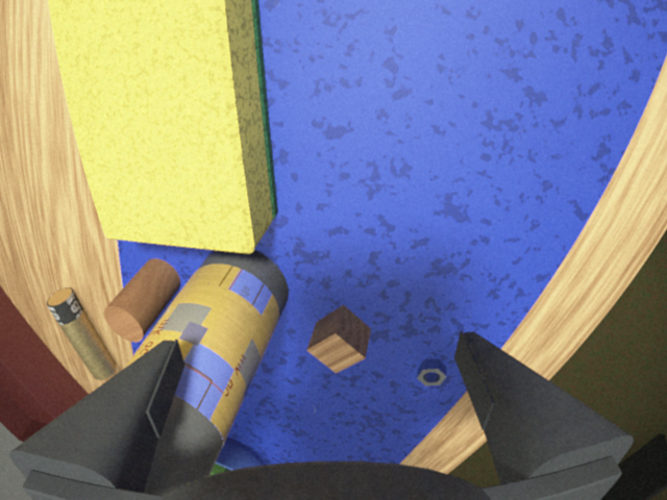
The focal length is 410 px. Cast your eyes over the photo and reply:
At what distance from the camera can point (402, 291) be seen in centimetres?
17.3

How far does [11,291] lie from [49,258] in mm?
89

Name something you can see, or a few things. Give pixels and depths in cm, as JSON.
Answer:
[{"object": "sponge", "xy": [171, 118], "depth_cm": 11.5}, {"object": "nut", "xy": [431, 376], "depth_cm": 19.6}, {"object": "bottle", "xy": [216, 358], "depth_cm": 12.9}, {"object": "battery", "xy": [81, 333], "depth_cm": 22.6}, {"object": "cylinder", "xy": [143, 300], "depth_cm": 17.1}, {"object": "block", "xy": [340, 340], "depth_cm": 17.0}]

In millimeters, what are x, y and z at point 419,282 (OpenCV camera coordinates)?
(36, 14, 169)

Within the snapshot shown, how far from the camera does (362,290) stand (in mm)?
177

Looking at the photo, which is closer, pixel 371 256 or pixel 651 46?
pixel 651 46

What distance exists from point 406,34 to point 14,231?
10.28 inches

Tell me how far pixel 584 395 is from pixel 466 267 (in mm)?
1457

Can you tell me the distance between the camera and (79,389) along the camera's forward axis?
0.31 meters

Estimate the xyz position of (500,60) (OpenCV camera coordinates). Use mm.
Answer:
(55, -61, 114)

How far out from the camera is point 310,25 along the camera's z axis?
12.0 centimetres

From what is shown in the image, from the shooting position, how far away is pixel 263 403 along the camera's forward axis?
24.5 centimetres

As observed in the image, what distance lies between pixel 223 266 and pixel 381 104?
0.09 m

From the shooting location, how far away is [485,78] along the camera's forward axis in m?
0.12

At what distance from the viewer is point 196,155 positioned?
0.398 ft

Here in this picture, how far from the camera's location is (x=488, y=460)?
1.54m

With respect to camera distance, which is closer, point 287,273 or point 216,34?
point 216,34
